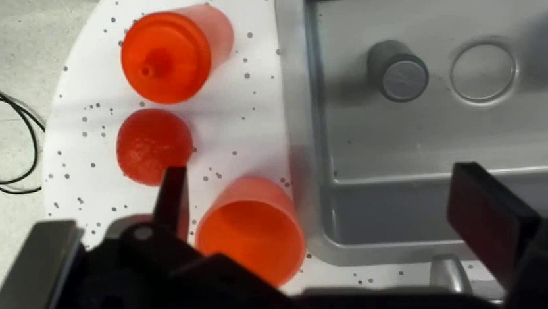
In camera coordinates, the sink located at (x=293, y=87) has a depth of 26.6 cm.
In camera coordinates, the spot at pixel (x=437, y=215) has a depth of 31.5 cm.
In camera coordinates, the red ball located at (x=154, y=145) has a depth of 25.7 cm.
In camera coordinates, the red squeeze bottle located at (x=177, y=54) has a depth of 18.4 cm.
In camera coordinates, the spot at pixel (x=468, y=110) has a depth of 33.5 cm.
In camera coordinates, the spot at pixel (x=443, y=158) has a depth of 34.9 cm.
